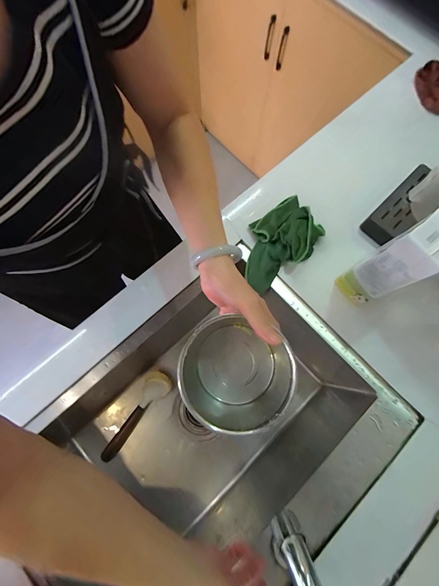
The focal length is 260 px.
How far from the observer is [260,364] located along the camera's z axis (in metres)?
0.394

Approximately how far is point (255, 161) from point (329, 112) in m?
0.521

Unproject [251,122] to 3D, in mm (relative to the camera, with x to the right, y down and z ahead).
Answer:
(162, -856, 1287)

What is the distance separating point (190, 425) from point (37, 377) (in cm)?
36.7

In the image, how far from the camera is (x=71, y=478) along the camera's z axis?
242 millimetres

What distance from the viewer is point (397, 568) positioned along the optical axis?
1.269 feet

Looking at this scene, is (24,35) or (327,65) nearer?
(24,35)

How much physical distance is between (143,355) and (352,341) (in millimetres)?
478

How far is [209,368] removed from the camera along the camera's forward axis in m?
0.398

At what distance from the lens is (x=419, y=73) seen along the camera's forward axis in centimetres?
61.8

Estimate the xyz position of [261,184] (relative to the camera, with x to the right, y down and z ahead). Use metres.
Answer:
(0.183, -0.473, 1.120)

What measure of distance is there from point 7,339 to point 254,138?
1.384 metres

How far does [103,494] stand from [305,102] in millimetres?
1301

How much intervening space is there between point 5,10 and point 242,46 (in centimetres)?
124.0

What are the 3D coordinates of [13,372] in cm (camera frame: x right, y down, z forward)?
(-30.4, 11.8, 37.8)

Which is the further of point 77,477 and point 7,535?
point 77,477

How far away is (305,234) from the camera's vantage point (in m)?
0.472

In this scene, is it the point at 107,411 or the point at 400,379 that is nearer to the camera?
the point at 400,379

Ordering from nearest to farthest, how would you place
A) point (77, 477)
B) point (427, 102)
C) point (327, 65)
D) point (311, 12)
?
1. point (77, 477)
2. point (427, 102)
3. point (311, 12)
4. point (327, 65)

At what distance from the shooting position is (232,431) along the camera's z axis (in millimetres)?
291

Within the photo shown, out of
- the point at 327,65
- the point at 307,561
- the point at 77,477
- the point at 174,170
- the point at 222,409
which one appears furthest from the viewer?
the point at 327,65

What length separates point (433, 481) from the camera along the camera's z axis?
0.421 m

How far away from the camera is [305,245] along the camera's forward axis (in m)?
0.465
